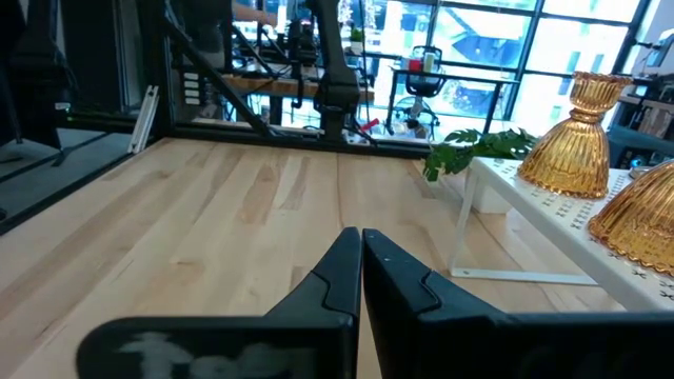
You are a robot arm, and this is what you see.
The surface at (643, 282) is 0.14 m above the table.
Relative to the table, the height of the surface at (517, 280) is 0.00 m.
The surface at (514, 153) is 0.11 m above the table.
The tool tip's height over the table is 0.17 m.
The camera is 0.23 m above the table.
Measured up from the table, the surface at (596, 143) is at 0.18 m.
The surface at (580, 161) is 0.17 m above the table.
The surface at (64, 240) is 0.00 m above the table.
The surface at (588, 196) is 0.14 m above the table.
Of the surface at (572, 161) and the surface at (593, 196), the surface at (572, 161) is higher.
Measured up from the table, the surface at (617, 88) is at 0.22 m.
